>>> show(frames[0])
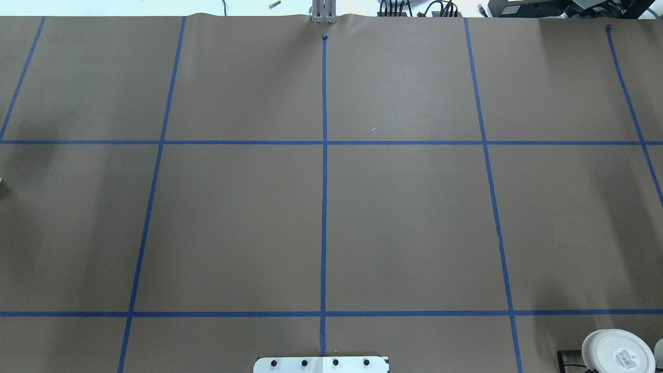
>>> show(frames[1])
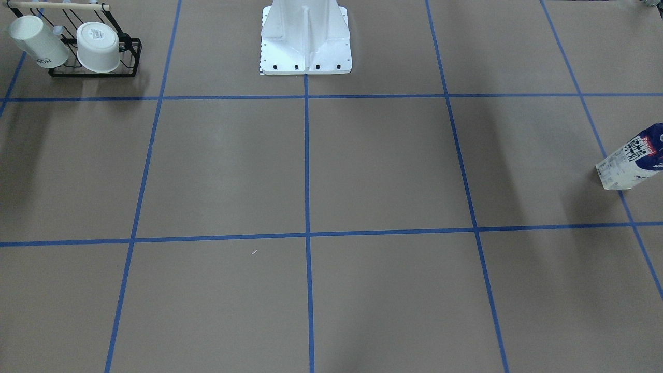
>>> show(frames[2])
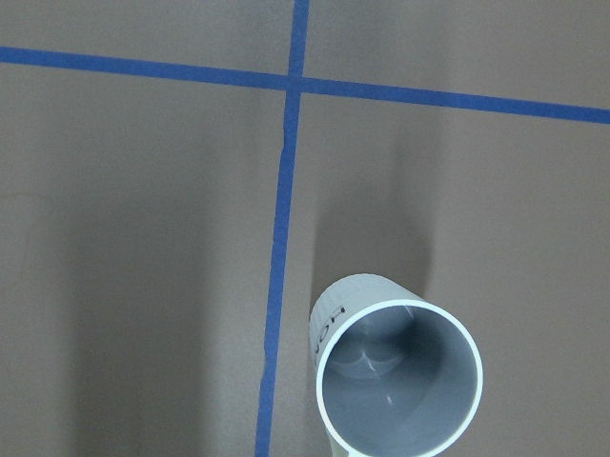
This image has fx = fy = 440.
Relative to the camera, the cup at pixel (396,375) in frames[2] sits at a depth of 290 mm.
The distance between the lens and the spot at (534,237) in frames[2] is 311 mm.
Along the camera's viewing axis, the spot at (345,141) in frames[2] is 299 mm out.
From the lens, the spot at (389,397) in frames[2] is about 276 mm away.
